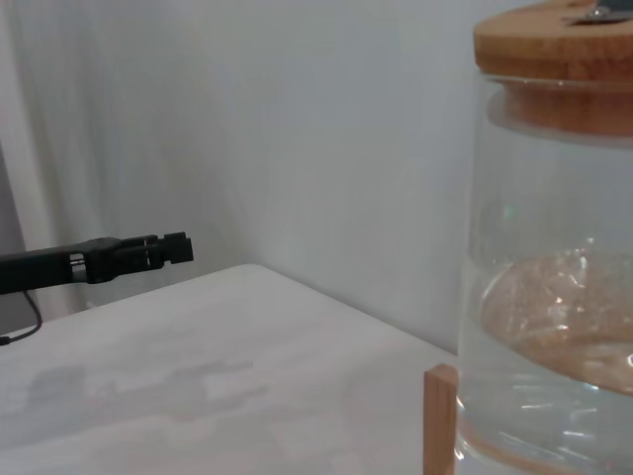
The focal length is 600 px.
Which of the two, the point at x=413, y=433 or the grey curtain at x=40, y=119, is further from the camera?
the grey curtain at x=40, y=119
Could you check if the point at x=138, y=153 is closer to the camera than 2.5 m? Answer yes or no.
yes
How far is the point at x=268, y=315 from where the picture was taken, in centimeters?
about 77.1 cm
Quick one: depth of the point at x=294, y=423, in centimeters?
about 56.4 cm
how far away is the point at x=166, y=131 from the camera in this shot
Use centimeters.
about 102.9 cm
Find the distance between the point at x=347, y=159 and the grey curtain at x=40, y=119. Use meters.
about 1.070 m
